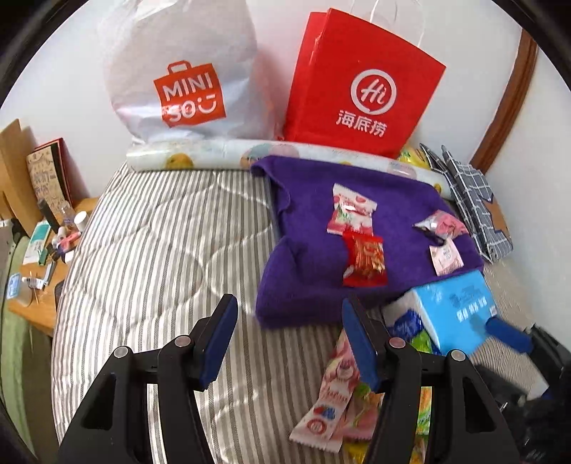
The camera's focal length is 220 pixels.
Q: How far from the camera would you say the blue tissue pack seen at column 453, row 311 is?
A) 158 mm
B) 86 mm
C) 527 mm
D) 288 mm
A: A) 158 mm
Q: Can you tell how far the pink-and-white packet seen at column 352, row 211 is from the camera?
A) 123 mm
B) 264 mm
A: B) 264 mm
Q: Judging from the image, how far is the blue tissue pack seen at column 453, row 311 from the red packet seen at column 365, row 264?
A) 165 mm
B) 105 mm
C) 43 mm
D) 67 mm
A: B) 105 mm
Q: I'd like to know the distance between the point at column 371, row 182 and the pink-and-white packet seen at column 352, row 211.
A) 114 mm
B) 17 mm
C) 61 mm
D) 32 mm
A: A) 114 mm
